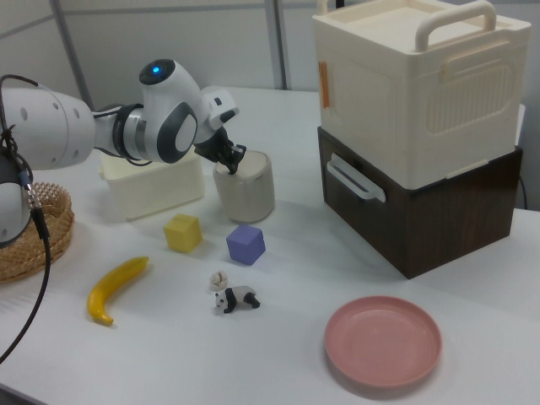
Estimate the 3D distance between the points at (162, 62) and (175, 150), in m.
0.16
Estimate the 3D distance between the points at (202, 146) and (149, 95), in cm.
19.0
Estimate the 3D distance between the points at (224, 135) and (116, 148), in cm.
23.3
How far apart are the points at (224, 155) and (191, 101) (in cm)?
20.5
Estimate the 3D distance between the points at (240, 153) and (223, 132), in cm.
6.4
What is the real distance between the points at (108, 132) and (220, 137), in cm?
23.5
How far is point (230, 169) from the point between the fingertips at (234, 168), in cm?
1.8
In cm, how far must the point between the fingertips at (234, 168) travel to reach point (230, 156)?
5.1
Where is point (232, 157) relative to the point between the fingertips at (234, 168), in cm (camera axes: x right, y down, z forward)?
-0.2, -2.1, -5.0
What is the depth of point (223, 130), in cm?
106.9
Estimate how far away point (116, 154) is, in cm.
96.1
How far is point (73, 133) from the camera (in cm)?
69.1
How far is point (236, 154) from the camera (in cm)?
111.6
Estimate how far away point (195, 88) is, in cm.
94.9
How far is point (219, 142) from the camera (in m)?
1.07
